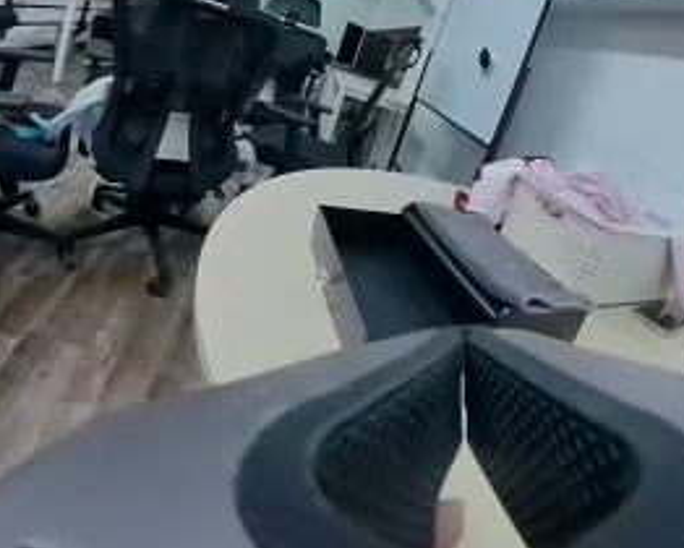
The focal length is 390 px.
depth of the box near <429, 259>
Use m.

Looks like 0.481 metres.

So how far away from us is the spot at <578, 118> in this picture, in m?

I'd estimate 1.171 metres.

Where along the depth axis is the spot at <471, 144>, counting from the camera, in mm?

Roughly 1982 millimetres.

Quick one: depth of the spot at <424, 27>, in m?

Maybe 2.736 metres.

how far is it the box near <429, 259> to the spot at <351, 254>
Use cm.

Roughly 10.7 centimetres.

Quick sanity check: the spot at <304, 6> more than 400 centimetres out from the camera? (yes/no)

no

